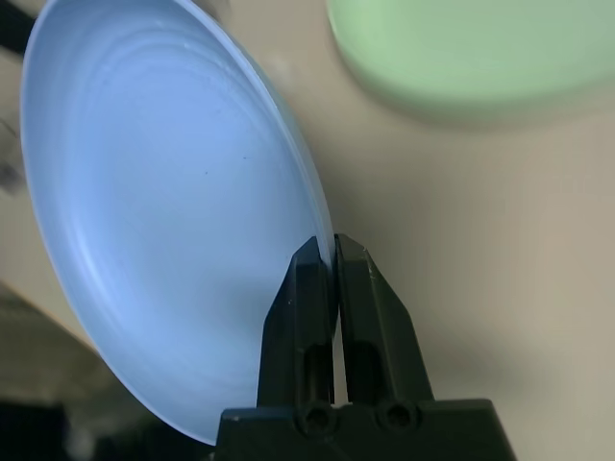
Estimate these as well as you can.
what depth is the spot at (410, 363) at
A: 3 inches
B: 2 inches
C: 7 inches
D: 14 inches
A
what depth is the spot at (380, 317) at
A: 3 inches
B: 4 inches
C: 5 inches
D: 2 inches
B
what depth is the spot at (490, 90) at
A: 7 inches
B: 4 inches
C: 1 inch
D: 2 inches
A
